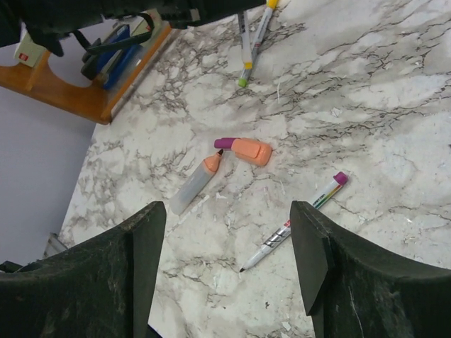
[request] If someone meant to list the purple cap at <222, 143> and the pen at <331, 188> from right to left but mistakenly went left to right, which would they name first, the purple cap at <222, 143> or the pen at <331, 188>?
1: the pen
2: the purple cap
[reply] 2
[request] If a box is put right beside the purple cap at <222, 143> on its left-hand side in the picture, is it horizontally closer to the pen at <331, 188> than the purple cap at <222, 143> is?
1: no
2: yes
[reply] 1
